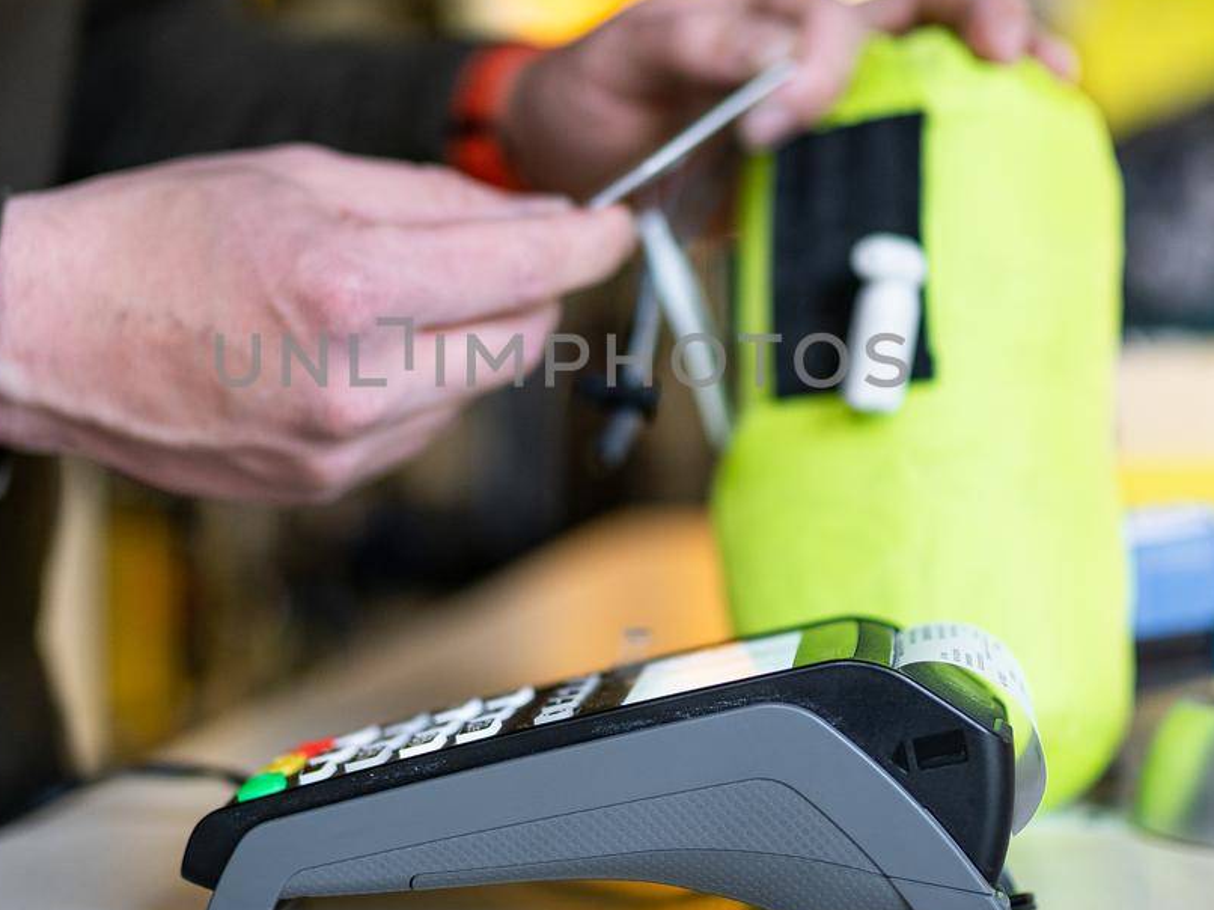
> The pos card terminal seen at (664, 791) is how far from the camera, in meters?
About 0.676 meters.
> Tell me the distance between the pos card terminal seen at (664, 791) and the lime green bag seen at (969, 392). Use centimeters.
About 15.7 centimeters.
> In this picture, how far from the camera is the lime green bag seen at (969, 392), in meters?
About 0.772 meters.
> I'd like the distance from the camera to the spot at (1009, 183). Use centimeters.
About 78.9 centimeters.
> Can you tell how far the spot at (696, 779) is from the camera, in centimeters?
About 67.3 centimeters.
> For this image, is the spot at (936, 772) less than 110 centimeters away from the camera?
Yes.
